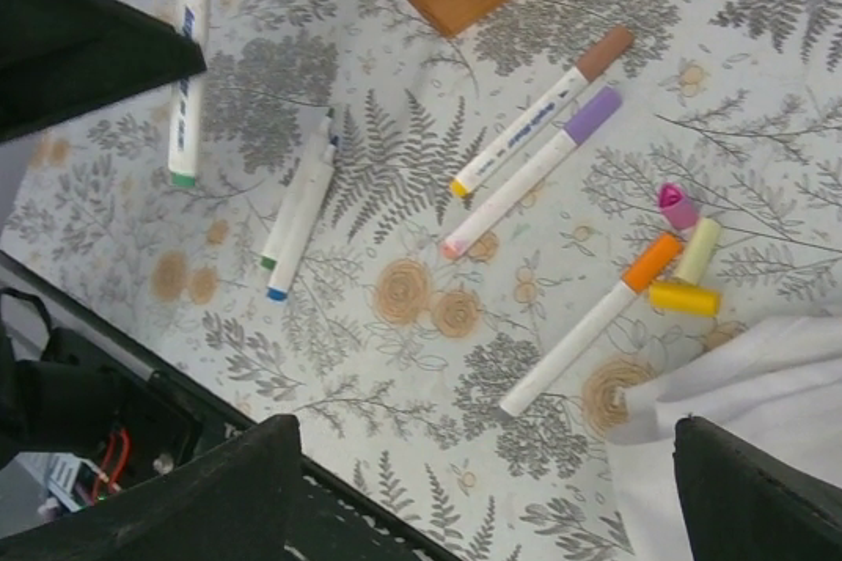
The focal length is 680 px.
The yellow cap at 676,296 stays where it is. Does the pink cap at 676,205 need to move up or down in the image to get there? Format: JSON Answer: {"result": "down"}
Which way — left or right — should the gripper slide to avoid the orange cap at 662,252? Format: JSON Answer: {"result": "left"}
Tell me the move, in the camera's own directions (left/right, up/down, forward/back), that brings the pink cap at 676,205 to where the orange cap at 662,252 is. (Unit: meters) Positive means left and up and forward. Format: JSON Answer: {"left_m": 0.002, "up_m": -0.018, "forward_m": 0.018}
